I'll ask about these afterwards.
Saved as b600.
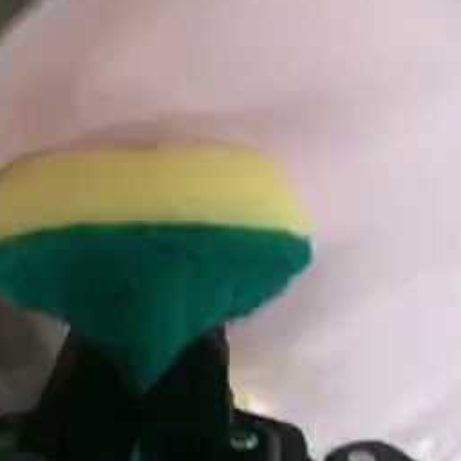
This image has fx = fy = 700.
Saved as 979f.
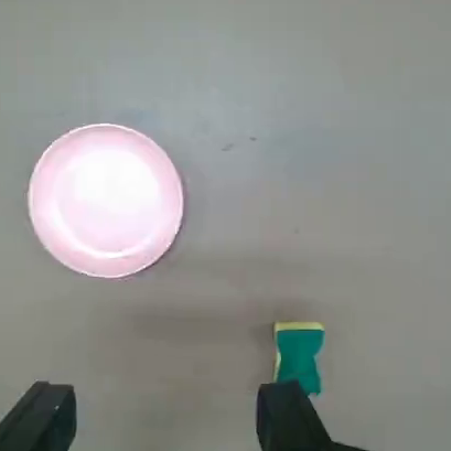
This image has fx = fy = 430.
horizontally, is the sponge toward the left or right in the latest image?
right
